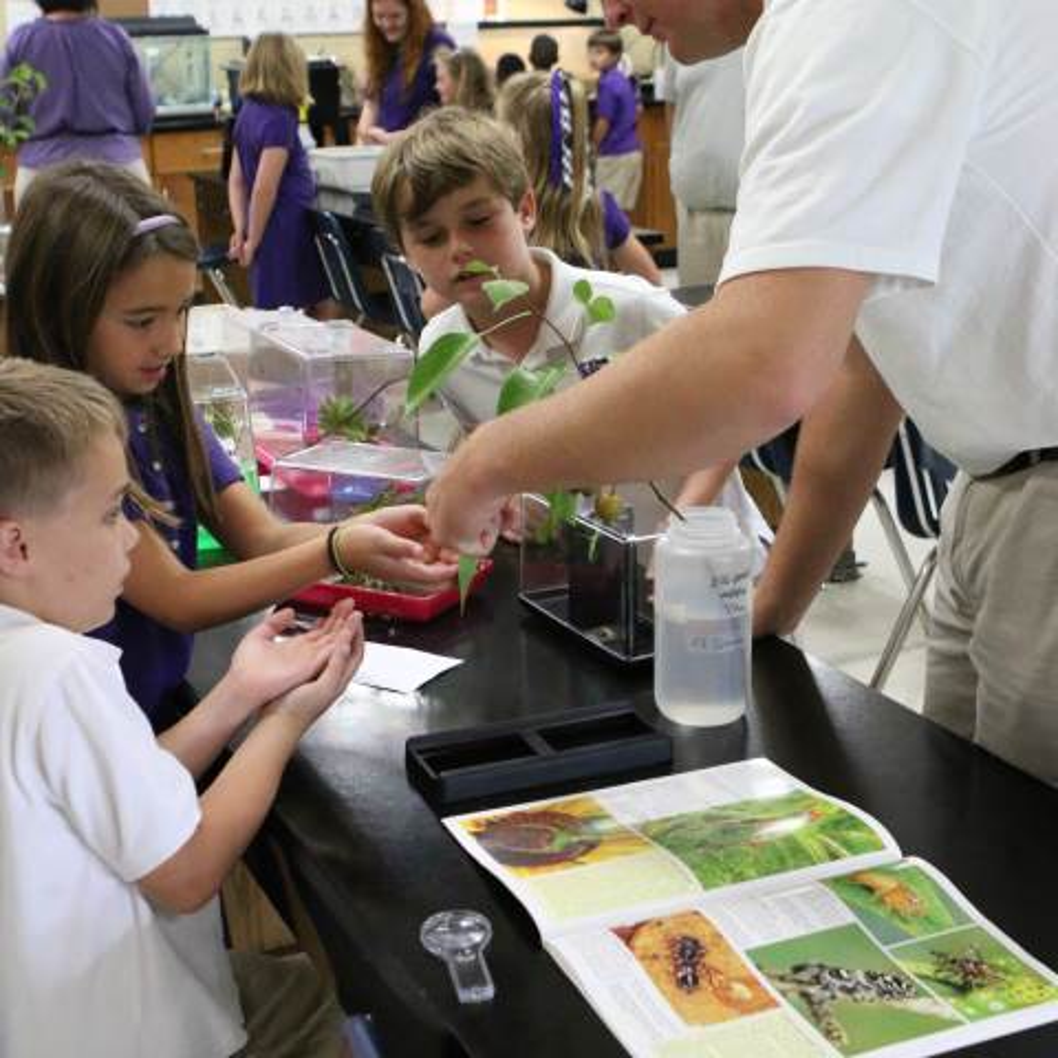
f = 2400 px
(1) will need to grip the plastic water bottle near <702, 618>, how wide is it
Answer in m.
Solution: 0.07
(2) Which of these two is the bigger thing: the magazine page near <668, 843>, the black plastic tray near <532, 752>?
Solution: magazine page
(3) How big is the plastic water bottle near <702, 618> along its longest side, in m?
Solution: 0.16
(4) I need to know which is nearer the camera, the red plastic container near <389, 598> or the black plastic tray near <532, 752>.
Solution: black plastic tray
